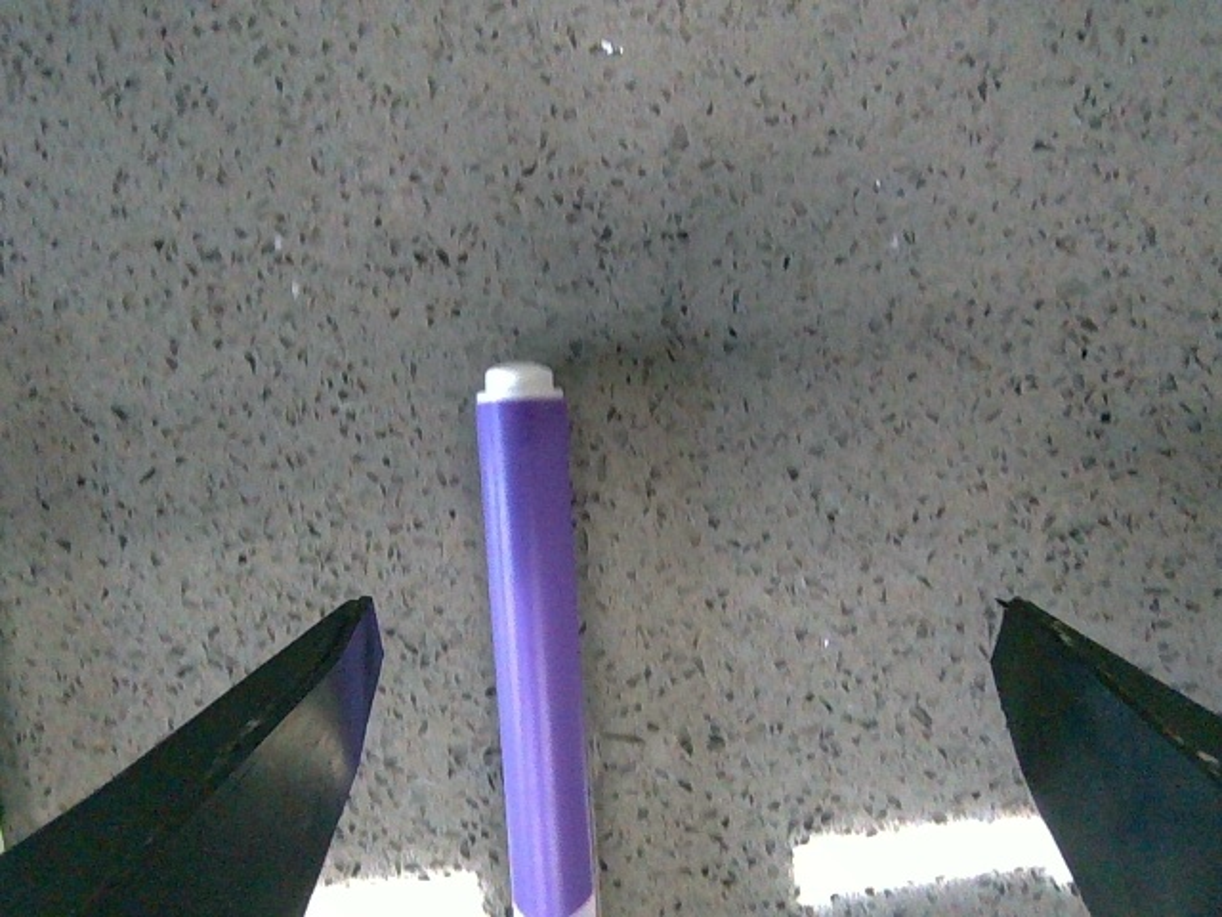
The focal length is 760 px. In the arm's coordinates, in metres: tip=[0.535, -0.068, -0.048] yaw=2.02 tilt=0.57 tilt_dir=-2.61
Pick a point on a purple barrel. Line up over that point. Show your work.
Purple barrel: pixel (533, 671)
Going straight down, the gripper lands at: (664, 593)
Error right in the picture ≈ -0.023 m
Error up in the picture ≈ -0.013 m
Picture right, in the arm's axes = (cos(yaw), sin(yaw)) = (cos(2.02), sin(2.02)) = (-0.434, 0.901)
Picture up, in the arm's axes = (-sin(yaw), cos(yaw)) = (-0.901, -0.434)
Move = error right × picture right + error up × picture up = -0.023 × (-0.434, 0.901) + (-0.013) × (-0.901, -0.434) = (0.022, -0.015) m
New position = tip + move = (0.535, -0.068) + (0.022, -0.015) = (0.557, -0.083) m
Distance to move = √(0.022² + (-0.015)²) = 0.027 m
Lined up to begin with (within 0.02 m)? 0.027 ≥ 0.02, so no
